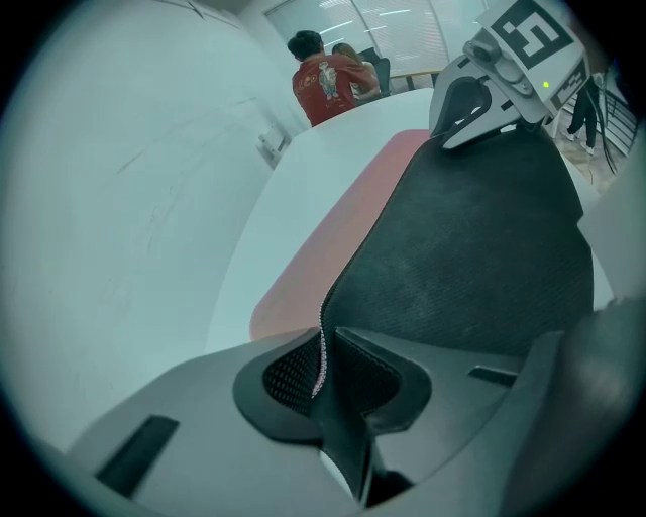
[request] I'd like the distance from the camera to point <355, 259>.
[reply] 13.4 centimetres
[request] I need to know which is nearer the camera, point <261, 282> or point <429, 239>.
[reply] Point <429, 239>
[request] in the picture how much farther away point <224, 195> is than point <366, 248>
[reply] 26.7 centimetres
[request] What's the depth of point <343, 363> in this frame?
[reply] 8.9 centimetres
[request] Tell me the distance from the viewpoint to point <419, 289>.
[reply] 10.9 centimetres
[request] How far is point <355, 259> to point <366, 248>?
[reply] 1.4 centimetres
